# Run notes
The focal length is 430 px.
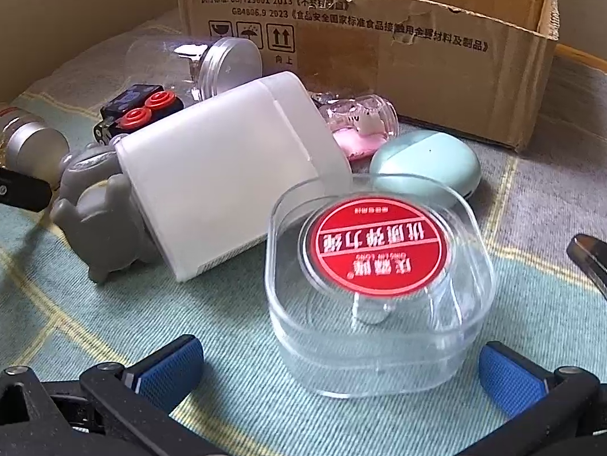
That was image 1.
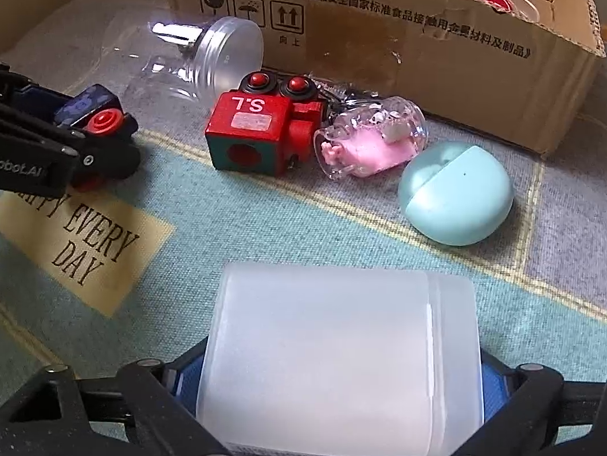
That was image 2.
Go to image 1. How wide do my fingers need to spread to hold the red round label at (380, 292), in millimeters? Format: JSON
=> {"answer_mm": 49}
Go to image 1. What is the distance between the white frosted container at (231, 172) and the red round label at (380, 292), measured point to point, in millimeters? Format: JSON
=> {"answer_mm": 75}
